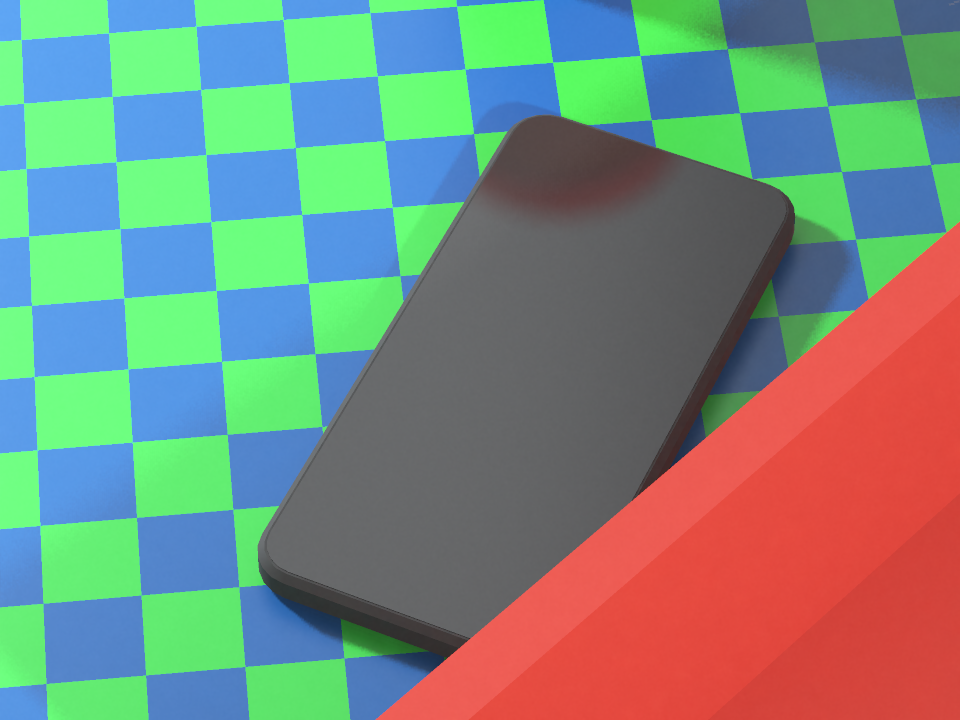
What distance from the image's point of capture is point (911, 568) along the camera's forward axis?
0.84 m

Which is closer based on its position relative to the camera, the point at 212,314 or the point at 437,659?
the point at 437,659

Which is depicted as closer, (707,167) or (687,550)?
(687,550)

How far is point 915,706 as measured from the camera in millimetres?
823

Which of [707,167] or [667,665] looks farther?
[707,167]

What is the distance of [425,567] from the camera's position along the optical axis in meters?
0.84

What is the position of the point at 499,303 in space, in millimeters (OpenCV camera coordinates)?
(4, -12, 884)

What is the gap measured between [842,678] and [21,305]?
20.1cm

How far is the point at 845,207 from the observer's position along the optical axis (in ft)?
2.99

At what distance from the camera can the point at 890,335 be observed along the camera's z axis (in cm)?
79.1

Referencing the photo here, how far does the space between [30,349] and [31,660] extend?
83 mm

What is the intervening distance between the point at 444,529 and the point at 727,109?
0.462 ft

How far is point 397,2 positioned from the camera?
95.4 centimetres

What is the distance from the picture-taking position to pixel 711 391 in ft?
2.88

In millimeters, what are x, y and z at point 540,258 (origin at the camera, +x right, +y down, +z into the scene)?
(13, -22, 892)

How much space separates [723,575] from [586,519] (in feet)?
0.22

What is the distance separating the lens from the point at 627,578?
0.75 m
